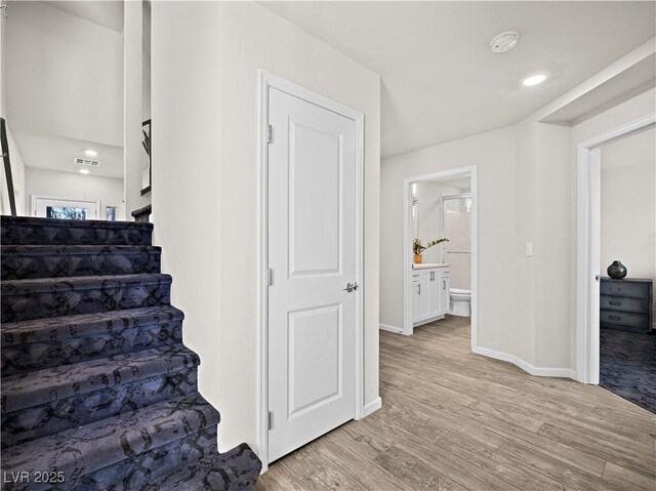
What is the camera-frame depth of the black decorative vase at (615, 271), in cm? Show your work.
Opposite edges: (606, 270), (627, 270)
Physical span across the line of sight ≈ 29.2 cm
Apparent span = 627 − 606 = 21 px
Focal length ≈ 310 px
Distance from the camera = focal length × physical span / apparent span = 310 × 29.2 / 21 = 431.0 cm
